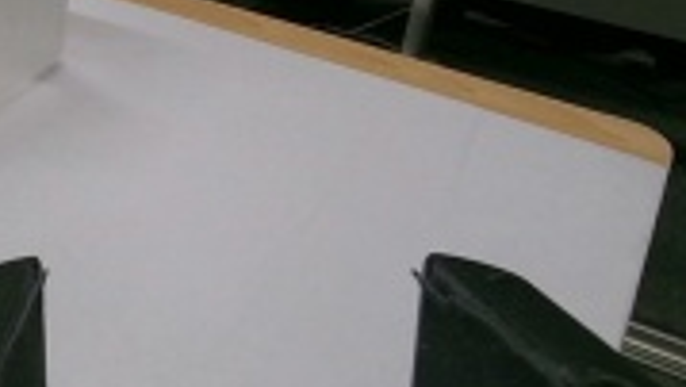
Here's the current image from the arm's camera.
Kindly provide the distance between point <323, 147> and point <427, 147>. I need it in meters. 0.05
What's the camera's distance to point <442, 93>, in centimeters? 51
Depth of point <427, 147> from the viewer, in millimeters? 425
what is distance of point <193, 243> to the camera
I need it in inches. 13
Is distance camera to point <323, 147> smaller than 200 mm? no
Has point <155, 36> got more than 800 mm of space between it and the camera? no
